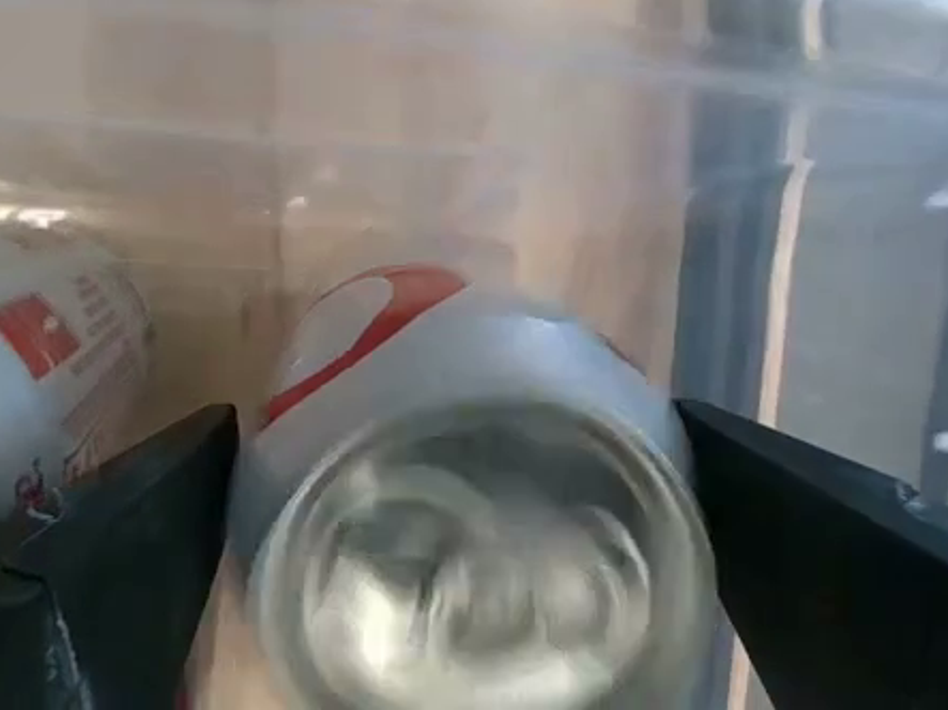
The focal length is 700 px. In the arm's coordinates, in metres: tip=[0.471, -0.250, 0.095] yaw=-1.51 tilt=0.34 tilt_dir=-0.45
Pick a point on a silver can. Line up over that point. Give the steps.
Silver can: at (471, 546)
Going straight down, the gripper lands at: (468, 442)
Gap right in the image ~ -0.005 m
Gap up in the image ~ -0.008 m
Image right, in the arm's axes = (cos(yaw), sin(yaw)) = (cos(-1.51), sin(-1.51)) = (0.061, -0.998)
Image up, in the arm's axes = (-sin(yaw), cos(yaw)) = (0.998, 0.061)
Move = gap right * image right + gap up * image up = -0.005 * (0.061, -0.998) + (-0.008) * (0.998, 0.061) = (-0.008, 0.005) m
New position = tip + move = (0.471, -0.250) + (-0.008, 0.005) = (0.463, -0.245) m
Length of the move = sqrt((-0.008)**2 + 0.005**2) = 0.009 m
Lined up before the move (within 0.02 m)? 0.009 < 0.02, so yes
